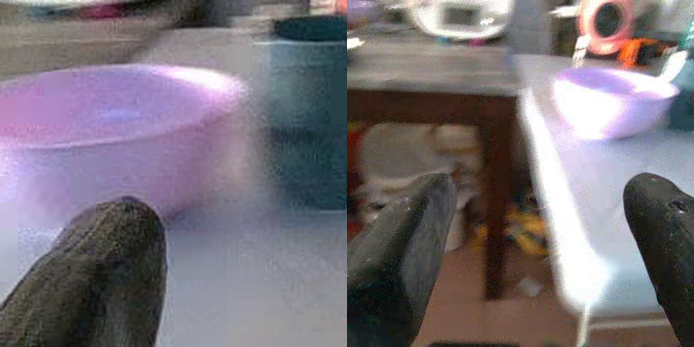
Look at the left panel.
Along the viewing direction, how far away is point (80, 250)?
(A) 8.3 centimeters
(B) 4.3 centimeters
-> A
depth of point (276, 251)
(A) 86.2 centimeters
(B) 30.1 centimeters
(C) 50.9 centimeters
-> B
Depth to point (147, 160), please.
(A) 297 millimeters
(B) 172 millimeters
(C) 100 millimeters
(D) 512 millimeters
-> A
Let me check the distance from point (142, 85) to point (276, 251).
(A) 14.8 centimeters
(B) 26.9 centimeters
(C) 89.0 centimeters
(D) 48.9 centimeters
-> A
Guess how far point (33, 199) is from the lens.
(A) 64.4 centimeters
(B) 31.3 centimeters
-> B
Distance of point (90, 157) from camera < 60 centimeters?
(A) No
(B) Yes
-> B
